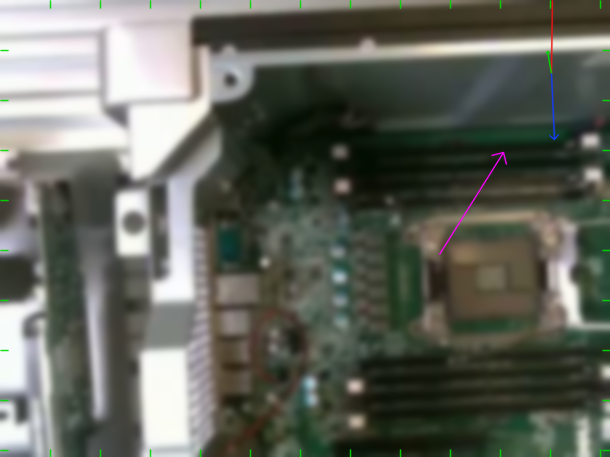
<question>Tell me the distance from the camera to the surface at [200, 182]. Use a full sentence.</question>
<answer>By my estimate, the surface at [200, 182] is 23.4 cm from the camera.</answer>
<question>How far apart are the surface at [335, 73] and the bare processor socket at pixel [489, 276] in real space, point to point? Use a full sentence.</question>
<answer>The distance of the surface at [335, 73] from the bare processor socket at pixel [489, 276] is about 17.6 cm.</answer>
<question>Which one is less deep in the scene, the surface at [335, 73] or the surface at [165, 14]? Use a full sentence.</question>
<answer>Between the surface at [165, 14] and the surface at [335, 73], the nearer to the camera turns out to be the surface at [335, 73].</answer>
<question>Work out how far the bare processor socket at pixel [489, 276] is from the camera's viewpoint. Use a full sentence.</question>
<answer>In camera coordinates, the bare processor socket at pixel [489, 276] has a depth of 35.2 cm.</answer>
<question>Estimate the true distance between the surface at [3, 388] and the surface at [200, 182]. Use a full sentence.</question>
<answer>The segment joining the surface at [3, 388] and the surface at [200, 182] has a length of 23.4 cm.</answer>
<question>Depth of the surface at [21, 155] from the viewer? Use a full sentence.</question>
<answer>The surface at [21, 155] sits 39.1 cm from the camera.</answer>
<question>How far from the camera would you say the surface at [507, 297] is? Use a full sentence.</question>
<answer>The camera sees the surface at [507, 297] at a depth of 35.0 cm.</answer>
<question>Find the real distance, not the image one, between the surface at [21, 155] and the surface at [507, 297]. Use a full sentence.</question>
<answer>Measured in 3D, the distance from the surface at [21, 155] to the surface at [507, 297] is 31.9 cm.</answer>
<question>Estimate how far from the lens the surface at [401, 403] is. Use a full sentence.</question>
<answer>The surface at [401, 403] has a depth from the camera of 34.7 cm.</answer>
